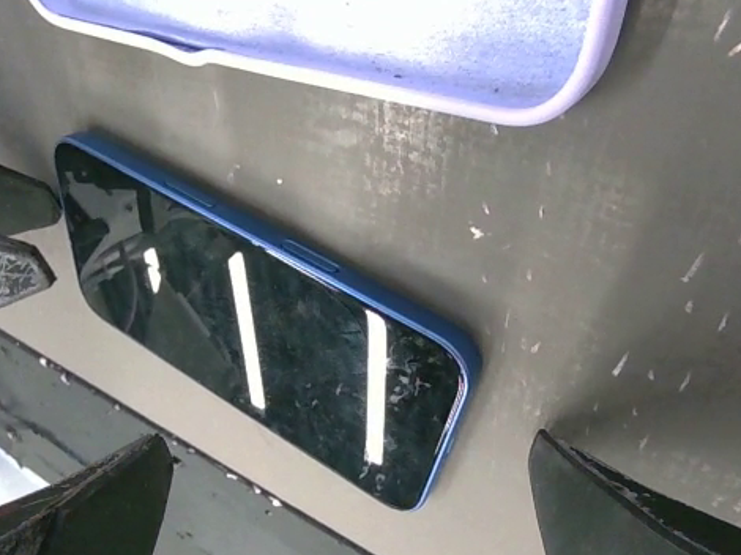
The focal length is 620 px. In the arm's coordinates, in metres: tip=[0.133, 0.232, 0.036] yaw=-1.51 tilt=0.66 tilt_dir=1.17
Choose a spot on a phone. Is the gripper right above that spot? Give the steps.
Phone: pixel (357, 374)
Where the gripper would land: (397, 402)
Error right in the image: about -0.013 m
Error up in the image: about 0.004 m
Image right, in the arm's axes = (cos(yaw), sin(yaw)) = (cos(-1.51), sin(-1.51)) = (0.061, -0.998)
Image up, in the arm's axes = (-sin(yaw), cos(yaw)) = (0.998, 0.061)
Move = error right * image right + error up * image up = -0.013 * (0.061, -0.998) + 0.004 * (0.998, 0.061) = (0.003, 0.013) m
Goal = tip + move = (0.133, 0.232) + (0.003, 0.013) = (0.136, 0.245) m
Length of the move = sqrt(0.003^2 + 0.013^2) = 0.013 m
Lined up (within 0.02 m)? 0.013 < 0.02, so yes
